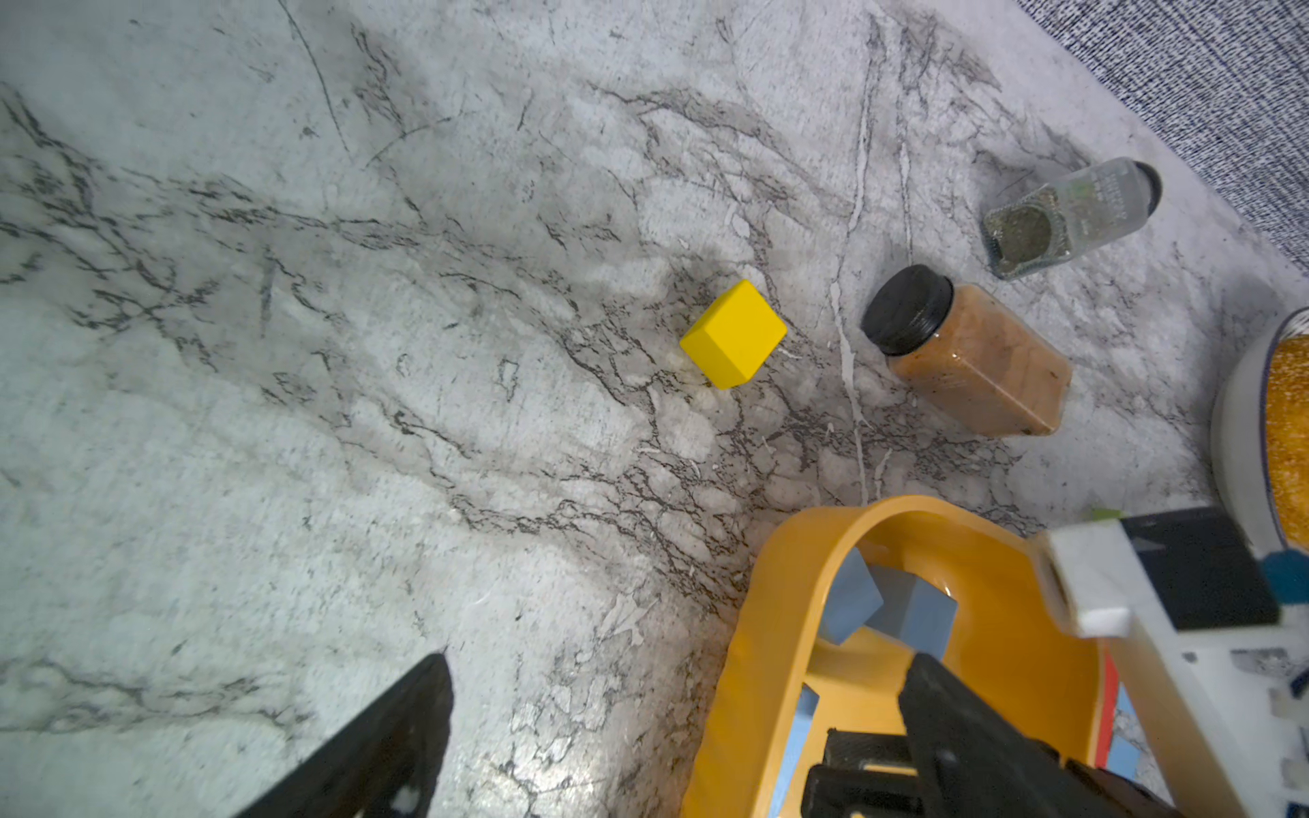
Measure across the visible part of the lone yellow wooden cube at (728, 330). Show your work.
Actual span ≈ 3.2 cm
Endpoints: (706, 309), (762, 364)
Apparent span = √((762 − 706)² + (364 − 309)²) = 78 px
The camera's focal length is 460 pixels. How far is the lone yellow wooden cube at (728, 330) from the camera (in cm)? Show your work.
Distance = focal length × actual span ÷ apparent span = 460 × 3.2 ÷ 78 = 18.9 cm
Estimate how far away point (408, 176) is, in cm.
17.6
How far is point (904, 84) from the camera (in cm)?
26.6
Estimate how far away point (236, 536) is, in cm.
15.4
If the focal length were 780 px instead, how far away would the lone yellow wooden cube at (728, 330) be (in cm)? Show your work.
Distance = focal length × actual span ÷ apparent span = 780 × 3.2 ÷ 78 = 32.0 cm
